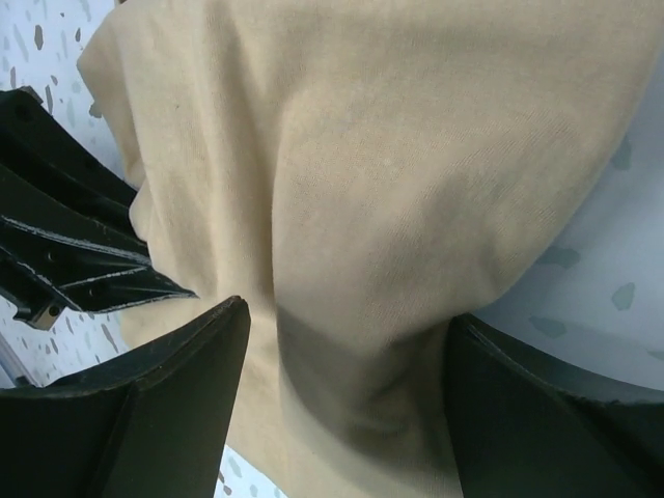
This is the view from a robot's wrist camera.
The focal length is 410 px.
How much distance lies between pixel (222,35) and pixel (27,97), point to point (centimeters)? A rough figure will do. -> Looks like 11 centimeters.
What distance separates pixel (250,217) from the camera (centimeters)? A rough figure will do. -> 15 centimeters or so.
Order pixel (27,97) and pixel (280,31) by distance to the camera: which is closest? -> The nearer one is pixel (280,31).
